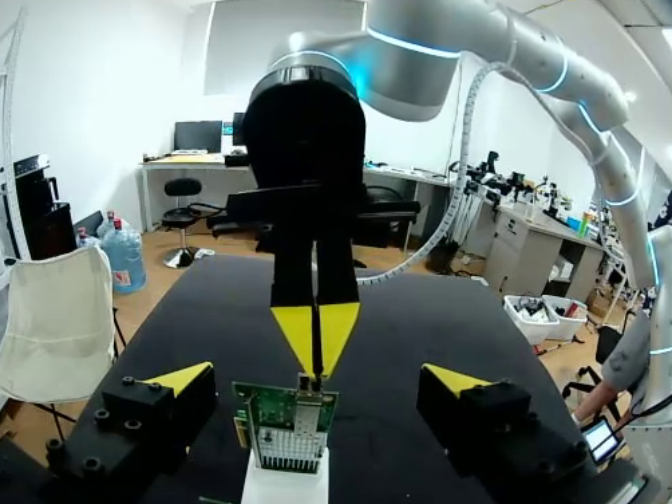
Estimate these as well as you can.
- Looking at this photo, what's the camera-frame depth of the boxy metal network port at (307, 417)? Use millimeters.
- 157 mm
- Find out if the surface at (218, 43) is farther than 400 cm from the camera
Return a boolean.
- false
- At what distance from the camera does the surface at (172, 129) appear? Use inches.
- 99.9 in
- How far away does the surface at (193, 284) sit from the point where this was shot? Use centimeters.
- 47.9 cm
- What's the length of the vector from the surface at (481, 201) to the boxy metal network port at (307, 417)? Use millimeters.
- 2481 mm
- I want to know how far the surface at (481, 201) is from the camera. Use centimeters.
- 220.5 cm
